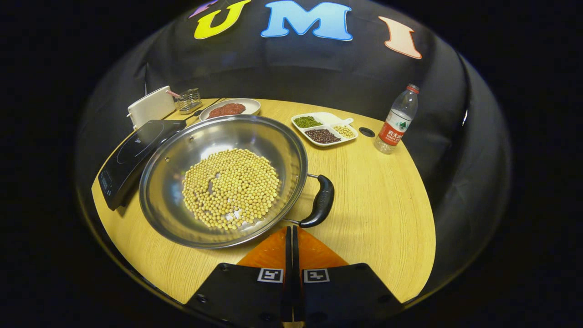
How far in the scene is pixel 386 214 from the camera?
0.707 ft

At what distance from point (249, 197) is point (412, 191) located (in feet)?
1.143

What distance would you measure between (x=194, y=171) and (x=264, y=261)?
0.240 m

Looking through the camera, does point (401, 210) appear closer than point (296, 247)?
No

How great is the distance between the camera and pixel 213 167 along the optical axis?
0.251 m

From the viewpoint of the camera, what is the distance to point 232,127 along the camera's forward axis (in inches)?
11.06

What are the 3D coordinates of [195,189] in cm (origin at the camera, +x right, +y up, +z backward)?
(-16.8, -4.4, -21.3)

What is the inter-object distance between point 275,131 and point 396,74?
564mm

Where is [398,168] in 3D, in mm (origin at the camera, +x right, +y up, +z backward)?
(275, -3, -308)

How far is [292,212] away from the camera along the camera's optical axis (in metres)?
0.220

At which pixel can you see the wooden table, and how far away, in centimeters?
[387, 218], 20.9 centimeters

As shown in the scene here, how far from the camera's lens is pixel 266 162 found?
10.45 inches

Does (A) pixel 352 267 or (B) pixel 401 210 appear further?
(B) pixel 401 210

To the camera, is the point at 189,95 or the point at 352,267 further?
the point at 189,95

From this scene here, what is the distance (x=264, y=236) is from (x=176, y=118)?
24.07 inches

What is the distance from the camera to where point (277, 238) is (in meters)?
0.118

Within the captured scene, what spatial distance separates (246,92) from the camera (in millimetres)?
582

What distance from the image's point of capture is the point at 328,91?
1.663ft
